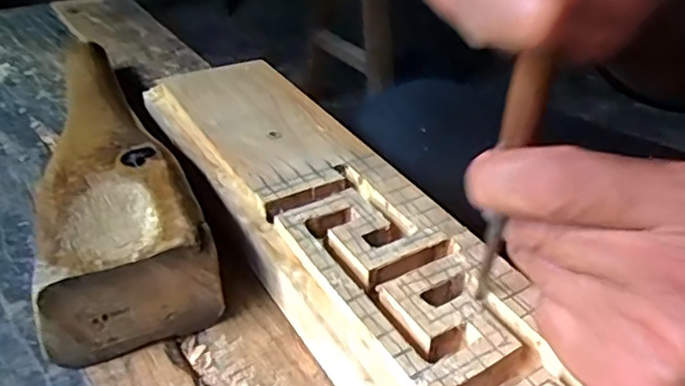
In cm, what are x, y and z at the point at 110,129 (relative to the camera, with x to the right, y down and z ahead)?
(-11.8, -3.3, 33.3)

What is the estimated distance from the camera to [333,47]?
4.141 ft

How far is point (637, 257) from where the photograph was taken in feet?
0.578

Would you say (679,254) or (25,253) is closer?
(679,254)

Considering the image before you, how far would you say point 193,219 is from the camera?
264 millimetres

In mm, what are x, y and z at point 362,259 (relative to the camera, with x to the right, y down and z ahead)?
(9, 27, 264)

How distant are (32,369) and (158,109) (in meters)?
0.174

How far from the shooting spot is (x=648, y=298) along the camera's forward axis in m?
0.176

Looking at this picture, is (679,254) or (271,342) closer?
(679,254)

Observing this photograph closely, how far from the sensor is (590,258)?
0.187 meters

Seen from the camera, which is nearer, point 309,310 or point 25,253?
point 309,310

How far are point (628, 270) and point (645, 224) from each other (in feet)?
0.049

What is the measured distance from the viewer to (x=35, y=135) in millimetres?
407

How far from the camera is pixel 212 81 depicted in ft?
1.313

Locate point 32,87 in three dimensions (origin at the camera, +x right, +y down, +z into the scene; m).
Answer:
(-0.217, -0.076, 0.459)

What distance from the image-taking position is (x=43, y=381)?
0.255 m

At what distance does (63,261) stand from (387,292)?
0.392ft

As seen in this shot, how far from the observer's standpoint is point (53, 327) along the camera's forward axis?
24.3cm

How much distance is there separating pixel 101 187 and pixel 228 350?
9.1 cm

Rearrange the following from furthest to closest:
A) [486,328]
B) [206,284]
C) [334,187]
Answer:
[334,187]
[206,284]
[486,328]

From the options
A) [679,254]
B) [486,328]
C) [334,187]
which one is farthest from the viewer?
[334,187]

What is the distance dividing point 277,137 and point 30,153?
0.154 meters

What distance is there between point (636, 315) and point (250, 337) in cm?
15.5
